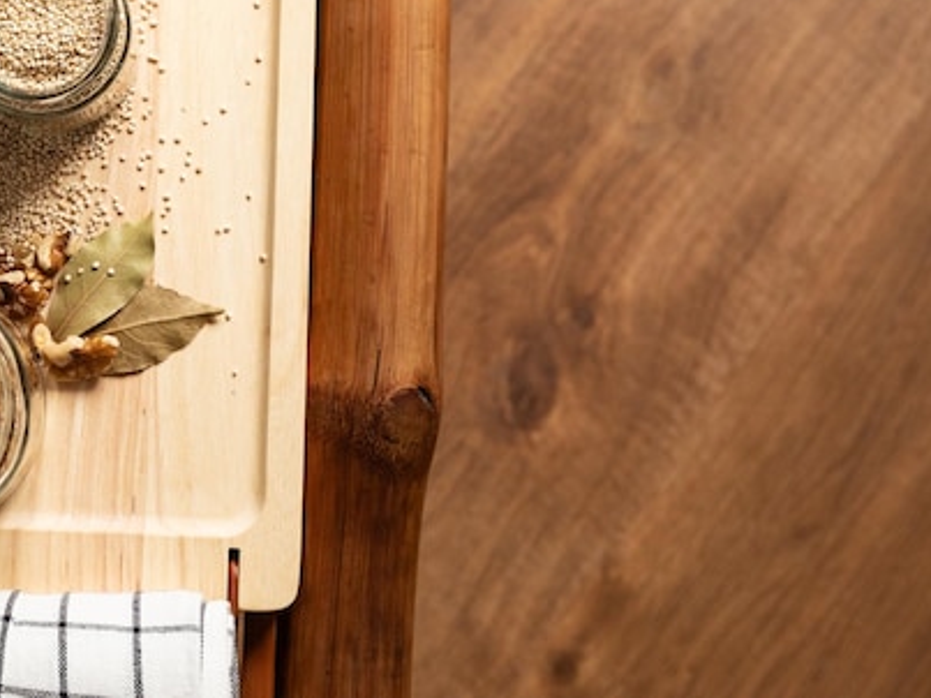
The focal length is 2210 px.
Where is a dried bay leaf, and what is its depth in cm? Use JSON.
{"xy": [102, 278], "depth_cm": 88.5}
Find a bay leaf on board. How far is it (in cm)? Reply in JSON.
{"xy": [155, 327], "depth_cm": 88.6}
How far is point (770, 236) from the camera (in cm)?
116.8
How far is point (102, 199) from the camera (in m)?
0.899
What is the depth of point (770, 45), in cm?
117.6
